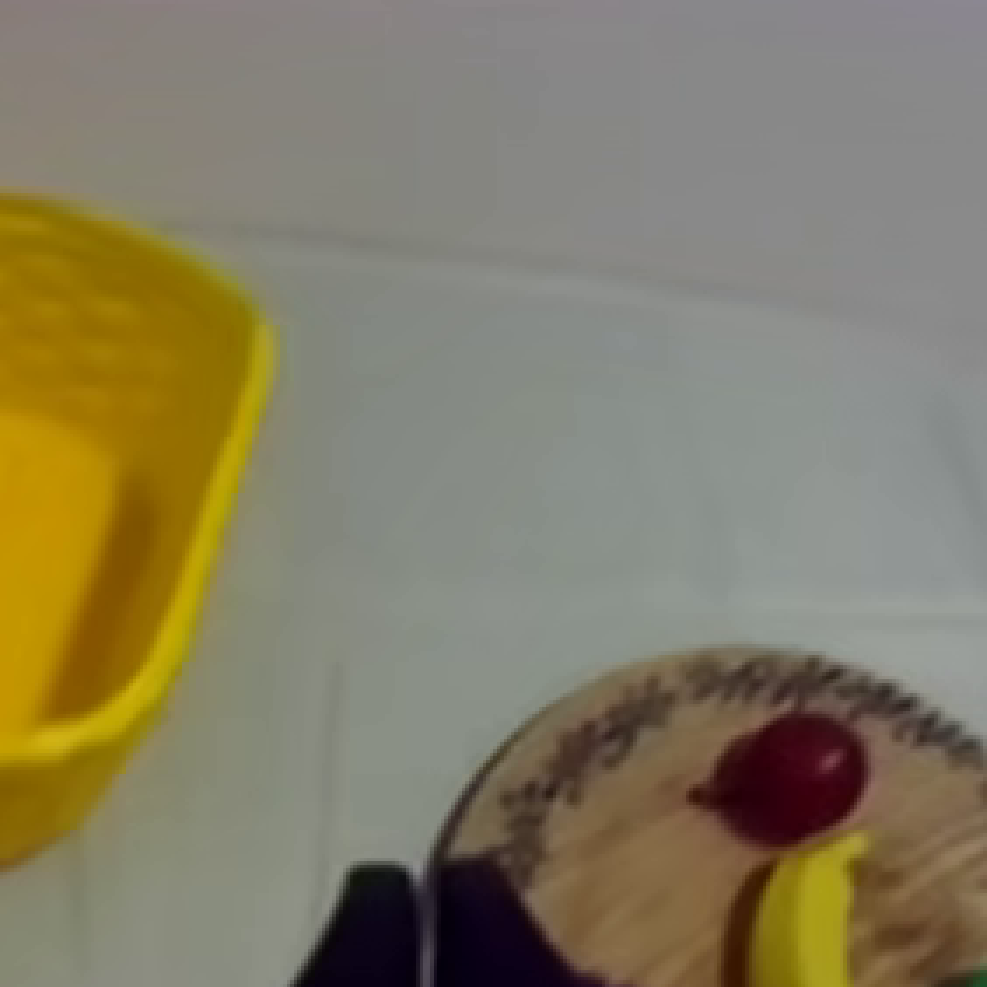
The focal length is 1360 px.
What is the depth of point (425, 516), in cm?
59.3
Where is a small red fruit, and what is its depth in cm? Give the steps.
Position in the image: (792, 768)
Edge pixels: (740, 829), (844, 725)
Apparent size = sqrt((844 - 740)^2 + (829 - 725)^2) = 147 px
Real size ≈ 5.9 cm
Depth = focal length * real size / apparent size = 1360 * 5.9 / 147 = 54.6 cm
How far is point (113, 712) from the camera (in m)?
0.373
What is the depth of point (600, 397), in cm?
66.4
